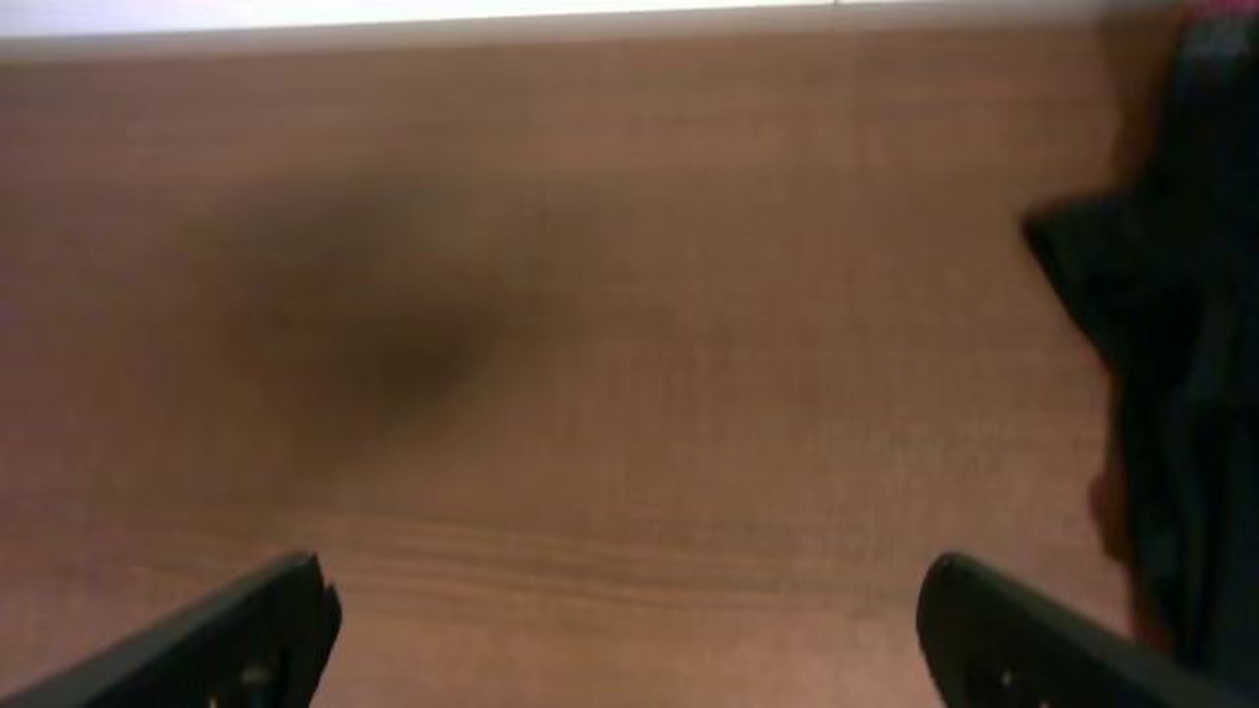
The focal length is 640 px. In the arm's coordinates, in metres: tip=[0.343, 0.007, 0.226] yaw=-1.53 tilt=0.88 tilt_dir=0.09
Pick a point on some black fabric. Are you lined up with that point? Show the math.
Black fabric: pixel (1147, 252)
Spot straight below the gripper: (657, 634)
Offset right in the image ≈ 0.273 m
Offset up in the image ≈ 0.191 m
Image right, in the arm's axes = (cos(yaw), sin(yaw)) = (cos(-1.53), sin(-1.53)) = (0.041, -0.999)
Image up, in the arm's axes = (-sin(yaw), cos(yaw)) = (0.999, 0.041)
Move = offset right * image right + offset up * image up = 0.273 * (0.041, -0.999) + 0.191 * (0.999, 0.041) = (0.202, -0.265) m
Target = tip + move = (0.343, 0.007) + (0.202, -0.265) = (0.545, -0.258) m
Distance to move = sqrt(0.202^2 + (-0.265)^2) = 0.333 m
Lined up (within 0.02 m)? 0.333 >= 0.02, so no
